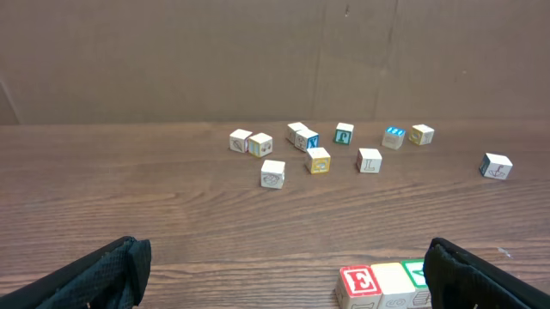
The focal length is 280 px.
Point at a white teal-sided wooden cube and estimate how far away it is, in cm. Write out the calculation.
Position in the image: (495, 167)
Opposite edges: (493, 178), (498, 154)
Span in the image = √((498 − 493)² + (178 − 154)²) = 25 px
Physical span ≈ 3.9 cm
Distance from the camera = focal length × physical span ÷ span in the image = 280 × 3.9 ÷ 25 = 43.7 cm
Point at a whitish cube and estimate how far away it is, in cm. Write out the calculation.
Position in the image: (239, 136)
Opposite edges: (236, 150), (242, 129)
Span in the image = √((242 − 236)² + (150 − 129)²) = 22 px
Physical span ≈ 3.8 cm
Distance from the camera = focal length × physical span ÷ span in the image = 280 × 3.8 ÷ 22 = 48.4 cm
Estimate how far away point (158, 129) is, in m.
0.574
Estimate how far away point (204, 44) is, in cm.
54.2
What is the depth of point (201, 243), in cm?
31.4
